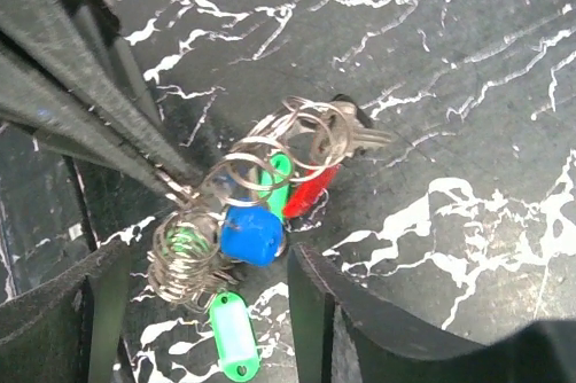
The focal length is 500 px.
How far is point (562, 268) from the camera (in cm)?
22.7
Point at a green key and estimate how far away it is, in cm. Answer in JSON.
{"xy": [239, 360], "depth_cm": 27.3}
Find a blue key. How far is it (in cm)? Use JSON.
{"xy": [253, 233], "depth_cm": 17.7}
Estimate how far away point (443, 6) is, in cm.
27.2
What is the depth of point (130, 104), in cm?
15.2
